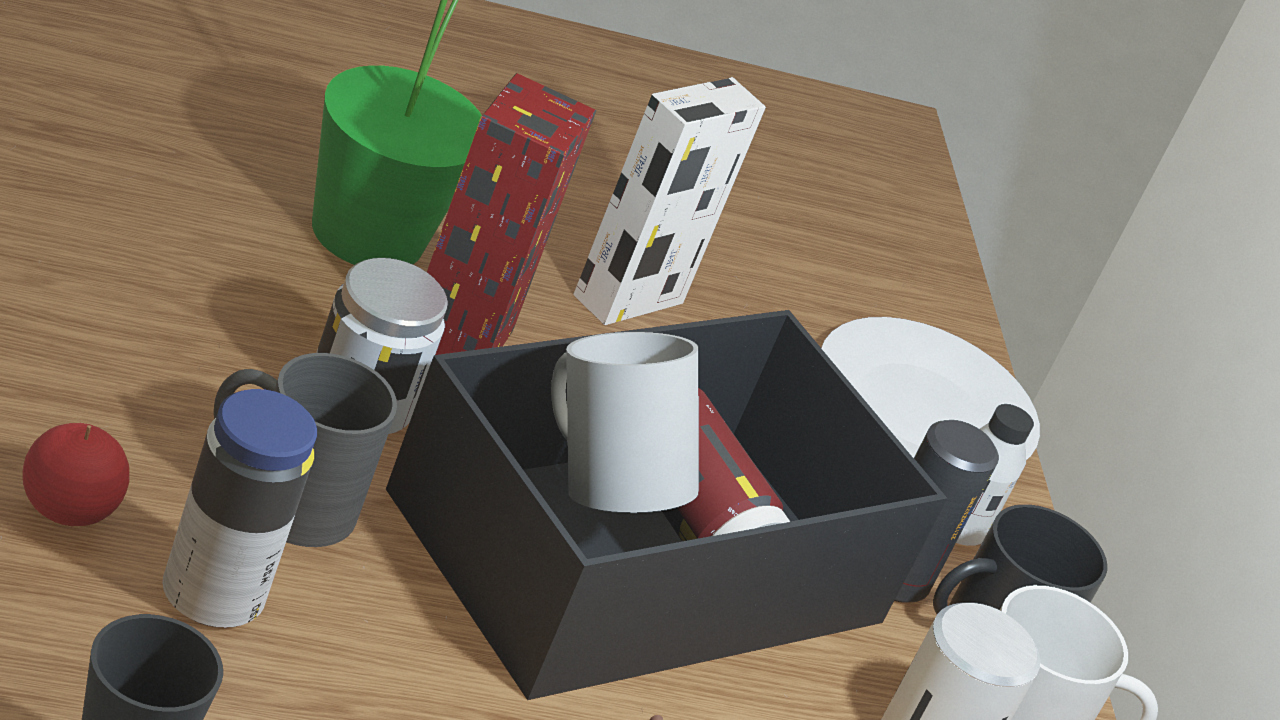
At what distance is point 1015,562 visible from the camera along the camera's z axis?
1925 millimetres

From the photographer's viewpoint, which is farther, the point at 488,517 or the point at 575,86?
the point at 575,86

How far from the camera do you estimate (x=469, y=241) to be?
1967mm

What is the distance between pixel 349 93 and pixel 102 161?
19.5 cm

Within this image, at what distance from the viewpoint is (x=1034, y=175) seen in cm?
377.7

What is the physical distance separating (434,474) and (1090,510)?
0.960 metres

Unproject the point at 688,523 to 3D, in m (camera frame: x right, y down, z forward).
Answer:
(0.032, 0.109, 1.865)

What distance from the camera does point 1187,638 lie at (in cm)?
238.9

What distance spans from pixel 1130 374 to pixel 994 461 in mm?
715

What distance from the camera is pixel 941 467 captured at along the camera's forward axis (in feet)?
6.270

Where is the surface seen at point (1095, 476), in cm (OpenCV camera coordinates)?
(42.7, 10.9, 263.0)

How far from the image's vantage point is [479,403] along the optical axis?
188.3 centimetres

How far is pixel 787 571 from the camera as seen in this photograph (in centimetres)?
184.7

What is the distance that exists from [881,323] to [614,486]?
483mm

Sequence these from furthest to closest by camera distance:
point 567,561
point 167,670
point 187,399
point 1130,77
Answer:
point 1130,77 > point 187,399 > point 567,561 > point 167,670

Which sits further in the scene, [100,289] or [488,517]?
[100,289]

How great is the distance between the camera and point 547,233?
2.017m
